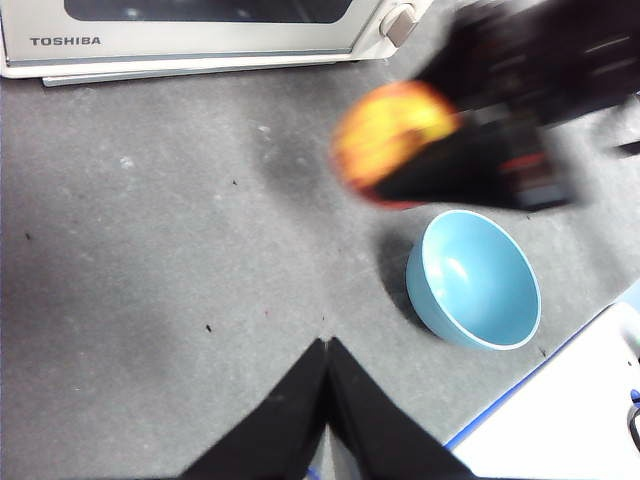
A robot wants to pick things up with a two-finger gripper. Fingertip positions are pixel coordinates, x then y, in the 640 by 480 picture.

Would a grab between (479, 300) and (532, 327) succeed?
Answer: Yes

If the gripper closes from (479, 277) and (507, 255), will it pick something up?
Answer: Yes

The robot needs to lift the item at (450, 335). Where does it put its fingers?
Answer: [[447, 305], [449, 380]]

